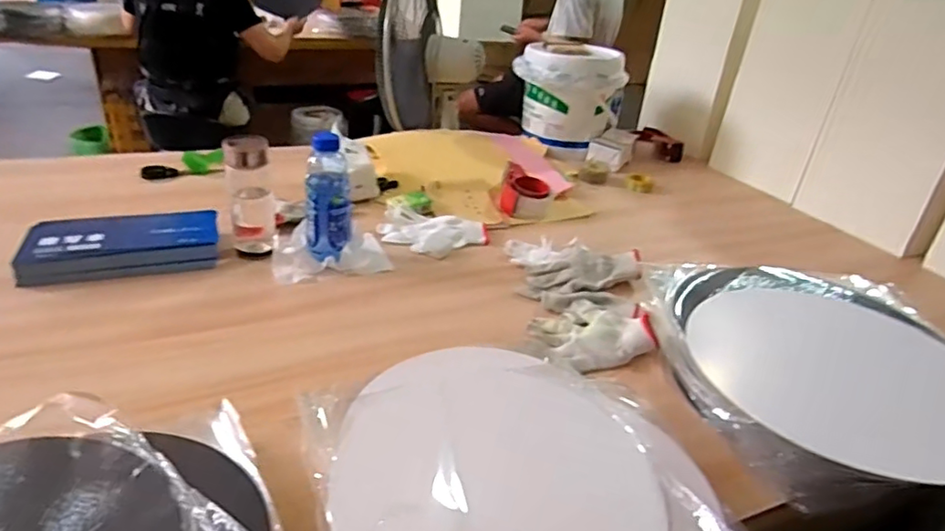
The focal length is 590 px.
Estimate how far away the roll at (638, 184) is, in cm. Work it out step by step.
Endpoints: (626, 181), (654, 185)
True span ~ 6.8 cm
Span in the image = sqrt((654 - 626)**2 + (185 - 181)**2) = 28 px
Depth = focal length * true span / span in the image = 590 * 6.8 / 28 = 143.3 cm
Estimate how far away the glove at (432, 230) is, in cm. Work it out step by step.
Endpoints: (383, 221), (486, 243)
True span ~ 19.1 cm
Span in the image = sqrt((486 - 383)**2 + (243 - 221)**2) = 105 px
Depth = focal length * true span / span in the image = 590 * 19.1 / 105 = 107.3 cm
